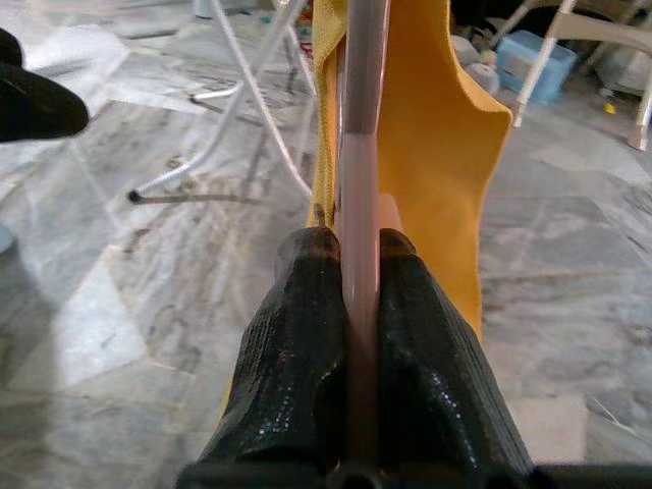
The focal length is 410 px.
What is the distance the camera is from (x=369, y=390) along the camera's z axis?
62mm

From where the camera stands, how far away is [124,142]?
119.7 cm

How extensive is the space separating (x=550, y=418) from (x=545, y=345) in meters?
0.169

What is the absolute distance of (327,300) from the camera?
65mm

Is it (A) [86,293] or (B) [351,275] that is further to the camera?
(A) [86,293]

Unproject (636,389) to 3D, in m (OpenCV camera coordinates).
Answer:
(0.695, 0.333, 0.926)

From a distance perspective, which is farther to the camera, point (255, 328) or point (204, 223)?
point (204, 223)

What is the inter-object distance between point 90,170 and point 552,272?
4.172 feet

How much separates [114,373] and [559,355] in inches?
37.69

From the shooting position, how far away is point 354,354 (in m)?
0.063

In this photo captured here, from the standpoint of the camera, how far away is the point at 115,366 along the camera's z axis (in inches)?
31.53

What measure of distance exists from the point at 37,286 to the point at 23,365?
0.558 feet

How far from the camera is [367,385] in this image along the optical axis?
0.062 m

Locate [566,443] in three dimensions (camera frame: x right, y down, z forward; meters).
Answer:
(0.483, 0.405, 0.825)

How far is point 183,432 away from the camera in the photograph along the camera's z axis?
74.2 cm

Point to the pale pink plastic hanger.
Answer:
[359, 153]

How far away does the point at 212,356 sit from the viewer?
0.836 meters

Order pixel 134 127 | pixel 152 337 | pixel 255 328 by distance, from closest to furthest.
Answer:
1. pixel 255 328
2. pixel 152 337
3. pixel 134 127
